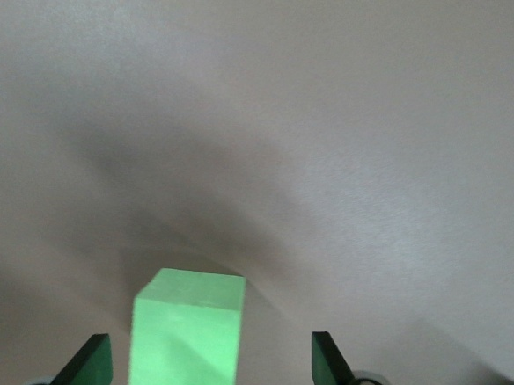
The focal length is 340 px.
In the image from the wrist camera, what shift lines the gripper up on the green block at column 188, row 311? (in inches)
Move 0.5 inches left and 0.2 inches up.
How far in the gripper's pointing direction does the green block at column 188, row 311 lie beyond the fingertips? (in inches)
The green block at column 188, row 311: 0.8 inches.
